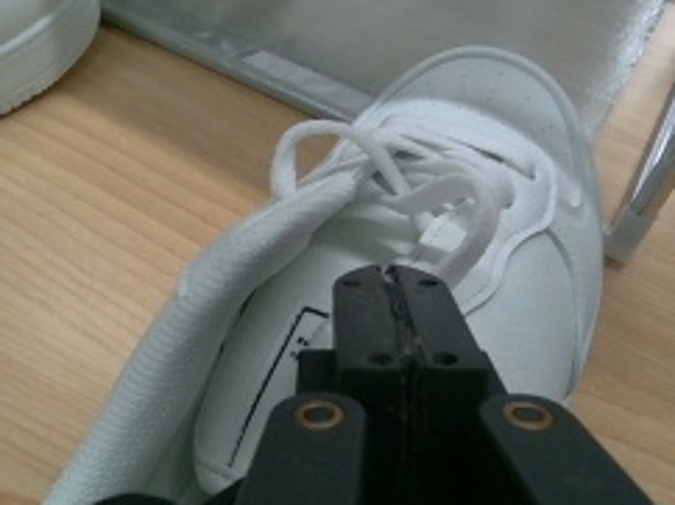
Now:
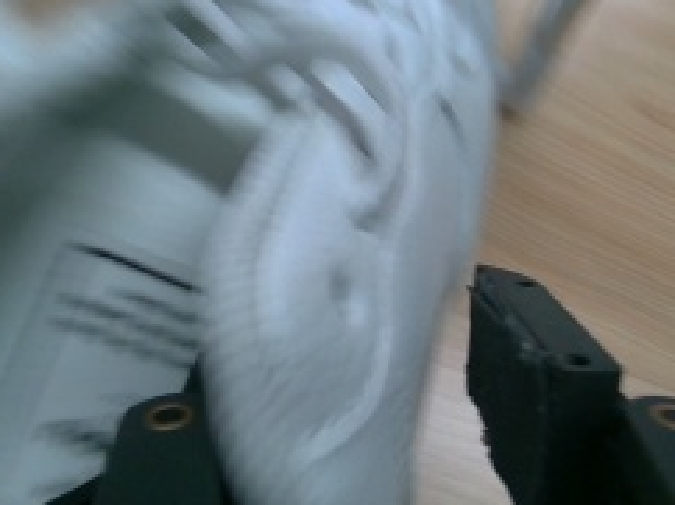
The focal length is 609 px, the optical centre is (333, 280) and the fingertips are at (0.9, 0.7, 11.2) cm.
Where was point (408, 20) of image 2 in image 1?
[529, 174]
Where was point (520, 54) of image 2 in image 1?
[624, 217]
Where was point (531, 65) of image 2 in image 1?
[635, 226]
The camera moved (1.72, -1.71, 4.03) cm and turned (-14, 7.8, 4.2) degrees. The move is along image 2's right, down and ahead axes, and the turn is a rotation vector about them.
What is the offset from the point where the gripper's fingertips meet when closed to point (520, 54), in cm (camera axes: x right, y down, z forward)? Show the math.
In image 1: (624, 217)
Lens distortion: small, but the parallax is too slight for a reliable depth
Depth ≈ 19.5 cm
Right of the camera = (x − centre x) × depth ÷ focal length = (520 − 333) × 19.5 ÷ 609 = 6.0 cm
Down from the camera = (y − centre y) × depth ÷ focal length = (54 − 280) × 19.5 ÷ 609 = -7.2 cm
Offset = (right, down, depth) − fingertips = (6.0, -7.2, 19.5) − (0.9, 0.7, 11.2) = (5.1, -7.9, 8.3) cm
If I closed now, would that point be between the fingertips? no
